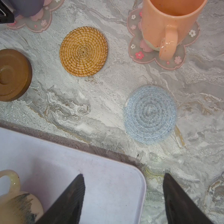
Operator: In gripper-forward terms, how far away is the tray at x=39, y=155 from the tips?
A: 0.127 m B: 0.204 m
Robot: A
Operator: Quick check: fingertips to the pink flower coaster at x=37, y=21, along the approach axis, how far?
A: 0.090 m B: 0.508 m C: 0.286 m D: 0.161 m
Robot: C
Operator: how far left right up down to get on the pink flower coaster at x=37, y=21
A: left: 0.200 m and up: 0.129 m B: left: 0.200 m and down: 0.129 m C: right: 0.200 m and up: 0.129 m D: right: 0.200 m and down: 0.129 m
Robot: A
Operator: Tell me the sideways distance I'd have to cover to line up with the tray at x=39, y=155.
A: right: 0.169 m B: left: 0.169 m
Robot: B
